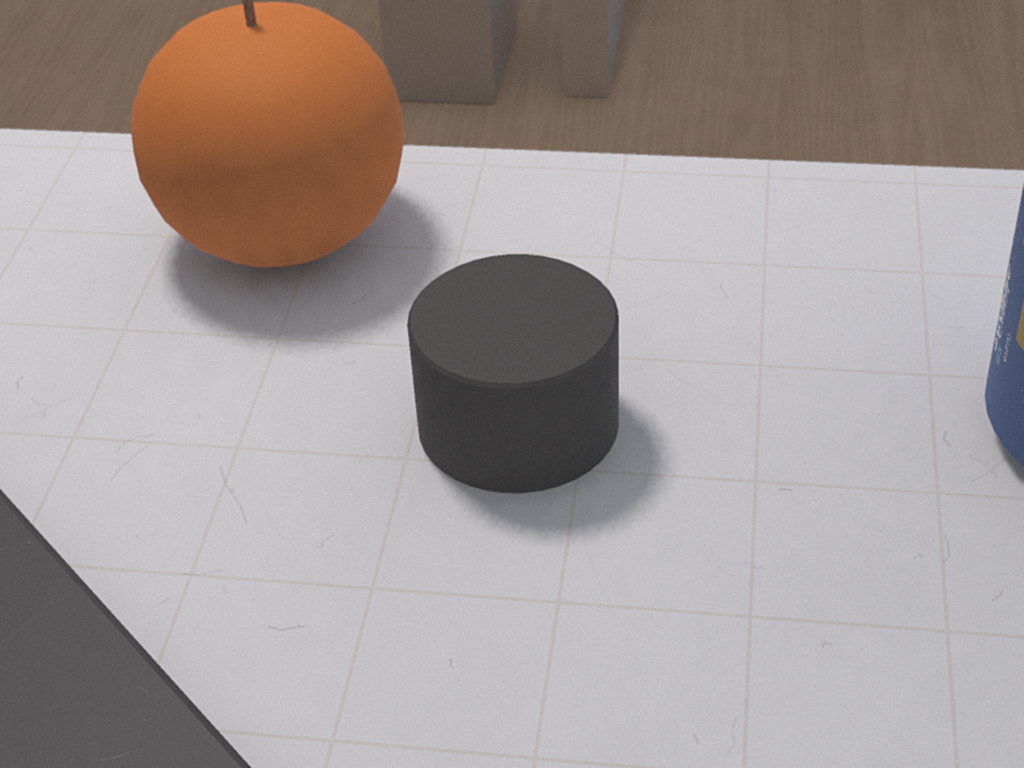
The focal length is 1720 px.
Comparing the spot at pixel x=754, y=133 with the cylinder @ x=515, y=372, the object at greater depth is the spot at pixel x=754, y=133.
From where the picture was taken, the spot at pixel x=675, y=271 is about 0.427 metres away.
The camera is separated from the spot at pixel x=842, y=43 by 2.008 metres.
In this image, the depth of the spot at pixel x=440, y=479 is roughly 0.375 metres.
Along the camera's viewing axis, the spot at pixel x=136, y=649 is 0.327 metres out.
